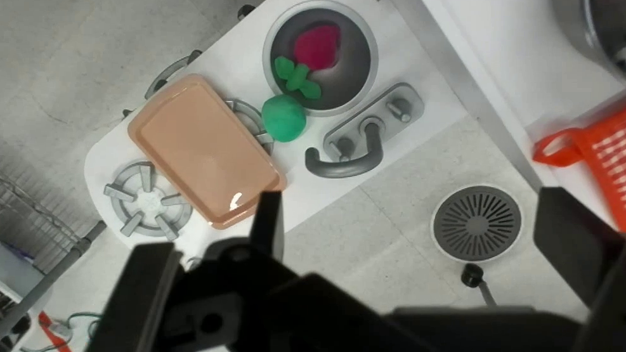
1. What's the distance between the point at x=409, y=146 and the smooth green ball at x=284, y=118 (cm)?
18.6 centimetres.
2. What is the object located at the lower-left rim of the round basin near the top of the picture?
It is a round green object resembling a ball.
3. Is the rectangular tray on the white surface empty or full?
It is empty.
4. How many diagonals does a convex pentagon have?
A convex pentagon has five diagonals.
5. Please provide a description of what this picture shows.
The picture shows a view from above of a white toy kitchen surface with a grey sink and faucet, stove burners, a pinkish tray, a green ball and a red and green plush-like item, with dark gripper parts along the bottom edge.
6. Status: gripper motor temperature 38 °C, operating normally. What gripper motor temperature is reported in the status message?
38 °C
